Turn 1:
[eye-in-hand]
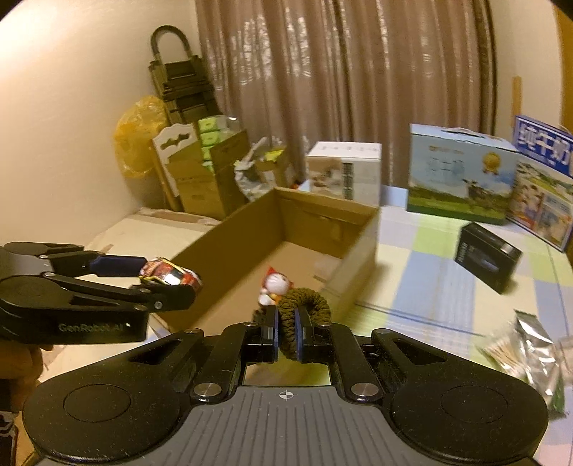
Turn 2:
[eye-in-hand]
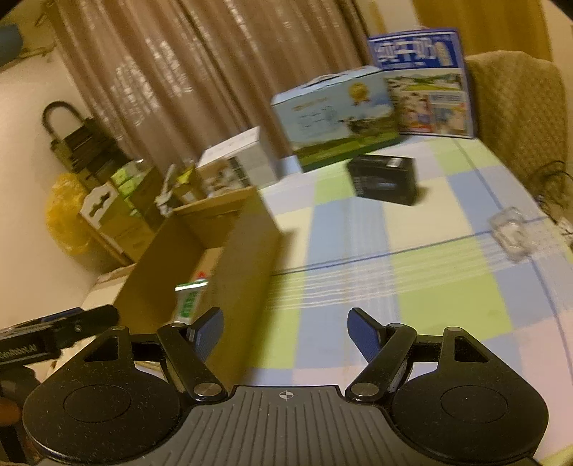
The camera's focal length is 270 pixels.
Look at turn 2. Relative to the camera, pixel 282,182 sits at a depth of 69 cm.
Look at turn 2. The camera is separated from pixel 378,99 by 53 cm.
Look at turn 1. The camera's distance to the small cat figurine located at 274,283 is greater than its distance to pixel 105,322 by 31 cm.
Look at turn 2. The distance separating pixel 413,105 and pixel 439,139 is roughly 11 cm.
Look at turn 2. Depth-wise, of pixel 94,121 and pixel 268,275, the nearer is pixel 268,275.
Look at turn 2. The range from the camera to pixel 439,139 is 55 cm.
